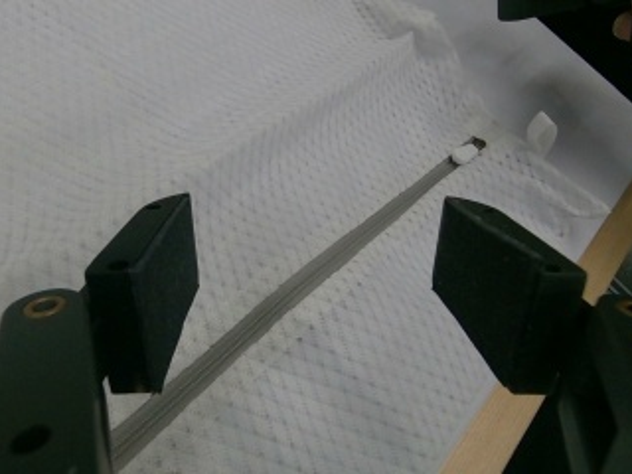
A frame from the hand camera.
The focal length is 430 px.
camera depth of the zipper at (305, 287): 192mm.
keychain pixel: Not in the image.
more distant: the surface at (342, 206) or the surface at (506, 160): The surface at (506, 160).
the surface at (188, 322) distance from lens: 166mm.
